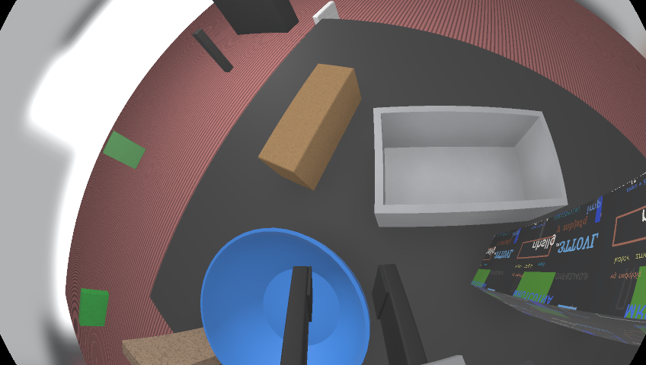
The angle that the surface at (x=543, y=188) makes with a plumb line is 0 deg.
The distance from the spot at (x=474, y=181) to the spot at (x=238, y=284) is 23.4 centimeters.
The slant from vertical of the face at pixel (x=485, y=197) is 90 deg.
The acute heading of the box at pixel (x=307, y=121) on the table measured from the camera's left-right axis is 62 deg.
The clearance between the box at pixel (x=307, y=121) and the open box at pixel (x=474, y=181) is 4.0 centimeters.
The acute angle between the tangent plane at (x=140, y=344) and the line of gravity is 0 deg.
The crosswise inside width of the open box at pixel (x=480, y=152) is 6.9 centimeters.
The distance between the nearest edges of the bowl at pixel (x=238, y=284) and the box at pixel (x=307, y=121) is 4.6 centimeters.
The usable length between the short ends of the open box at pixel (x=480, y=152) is 14.1 centimeters.
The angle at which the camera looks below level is 64 deg.
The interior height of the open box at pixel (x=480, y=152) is 5.6 centimeters.
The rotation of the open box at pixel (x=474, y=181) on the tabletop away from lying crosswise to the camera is 5 deg.
